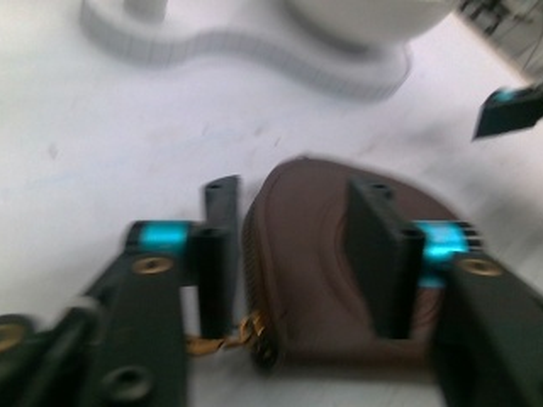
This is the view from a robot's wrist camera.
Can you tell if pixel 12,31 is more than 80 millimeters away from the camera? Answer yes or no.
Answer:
yes
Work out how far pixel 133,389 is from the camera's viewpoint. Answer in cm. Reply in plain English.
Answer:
Pixel 133,389 lies at roughly 4.3 centimeters from the camera.
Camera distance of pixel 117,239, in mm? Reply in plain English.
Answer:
The z-distance from the camera to pixel 117,239 is 127 millimeters.
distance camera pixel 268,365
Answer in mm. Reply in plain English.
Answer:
Pixel 268,365 is at a depth of 101 millimeters.
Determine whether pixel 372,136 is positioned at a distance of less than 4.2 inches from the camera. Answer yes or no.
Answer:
no
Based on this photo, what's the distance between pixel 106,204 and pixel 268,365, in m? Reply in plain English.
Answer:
As the crow flies, pixel 106,204 to pixel 268,365 is 0.081 meters.
